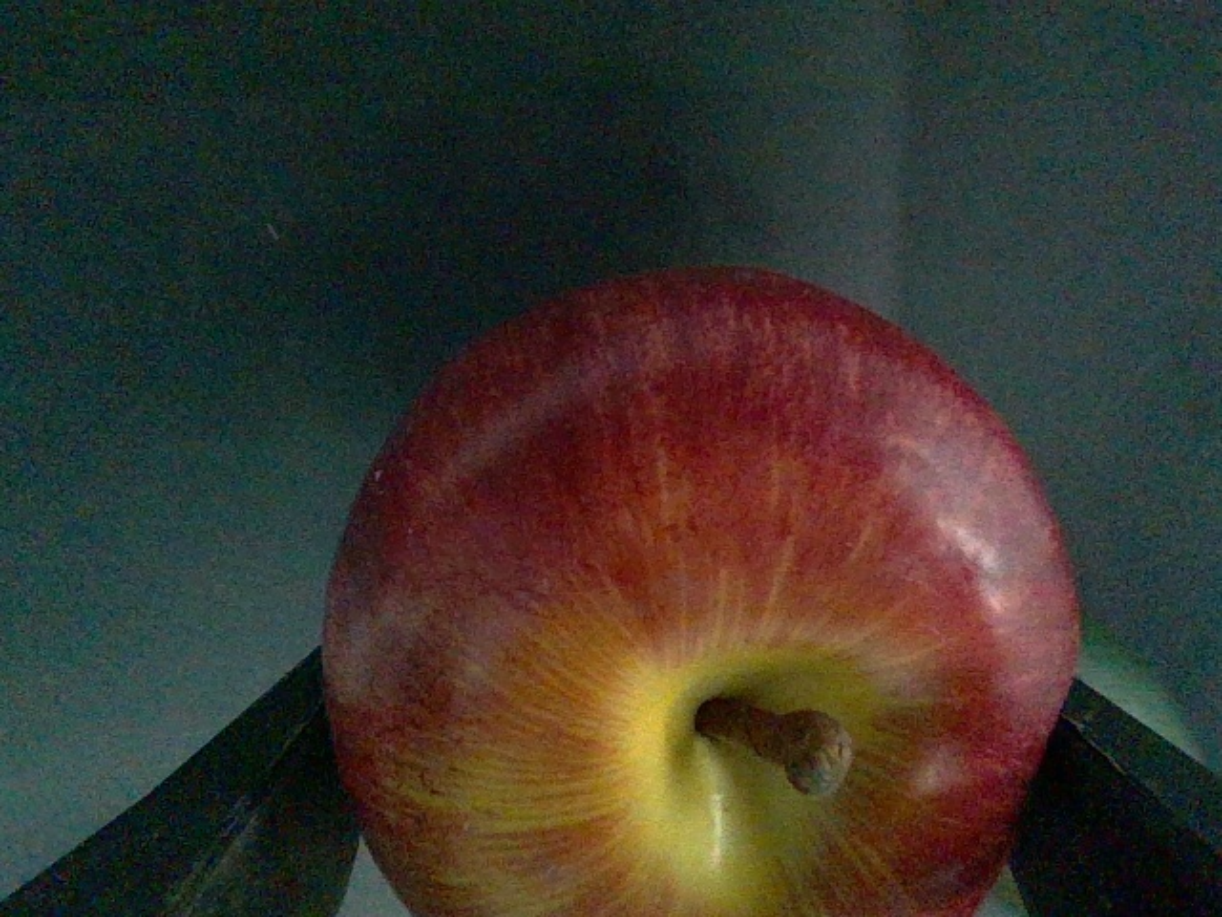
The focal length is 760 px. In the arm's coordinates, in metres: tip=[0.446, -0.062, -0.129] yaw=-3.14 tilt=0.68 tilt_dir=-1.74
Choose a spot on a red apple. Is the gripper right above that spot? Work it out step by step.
Red apple: pixel (697, 614)
Spot straight below the gripper: (670, 638)
Gap right in the picture ≈ -0.006 m (measured in the arm's xy plane; from this camera angle, the point appears right of the landing spot)
Gap up in the picture ≈ 0.005 m
Picture right, in the arm's axes = (cos(yaw), sin(yaw)) = (cos(-3.14), sin(-3.14)) = (-1.000, -0.002)
Picture up, in the arm's axes = (-sin(yaw), cos(yaw)) = (0.002, -1.000)
Move = gap right · picture right + gap up · picture up = -0.006 · (-1.000, -0.002) + 0.005 · (0.002, -1.000) = (0.006, -0.005) m
New position = tip + move = (0.446, -0.062) + (0.006, -0.005) = (0.452, -0.067) m
Length of the move = √(0.006² + (-0.005)²) = 0.008 m
Lined up (within 0.02 m)? 0.008 < 0.02, so yes
